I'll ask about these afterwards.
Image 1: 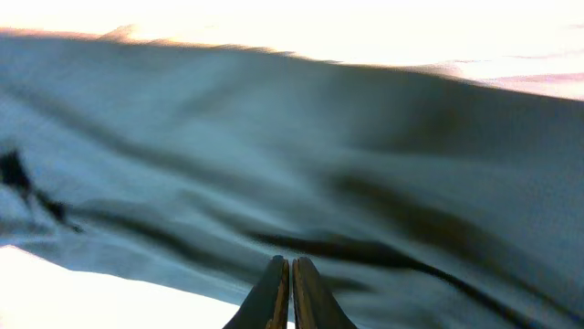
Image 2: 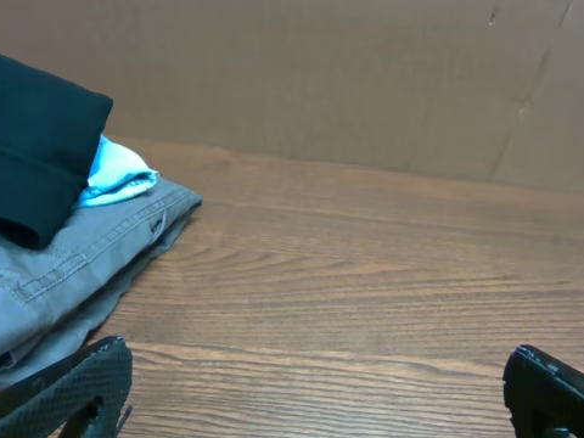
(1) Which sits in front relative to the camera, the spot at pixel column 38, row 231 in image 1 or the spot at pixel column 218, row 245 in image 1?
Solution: The spot at pixel column 218, row 245 in image 1.
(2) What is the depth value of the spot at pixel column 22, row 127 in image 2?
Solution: 29.9 centimeters.
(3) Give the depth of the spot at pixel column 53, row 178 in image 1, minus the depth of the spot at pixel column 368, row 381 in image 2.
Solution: -4.9 centimeters.
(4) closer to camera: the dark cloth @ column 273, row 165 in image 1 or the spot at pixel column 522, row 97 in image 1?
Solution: The spot at pixel column 522, row 97 in image 1.
